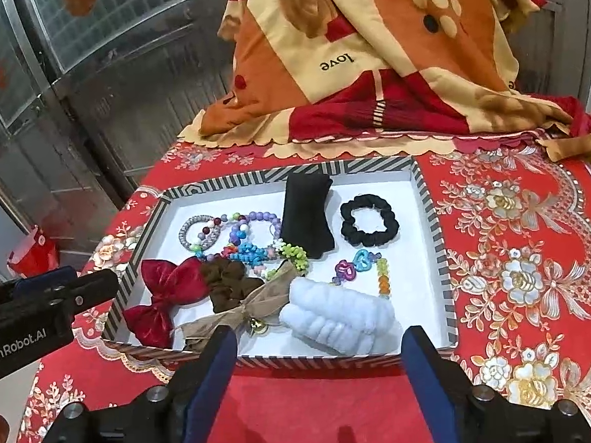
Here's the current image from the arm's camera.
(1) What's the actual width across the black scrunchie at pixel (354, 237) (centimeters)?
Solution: Roughly 5.5 cm
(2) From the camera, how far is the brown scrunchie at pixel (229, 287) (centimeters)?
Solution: Roughly 28.3 cm
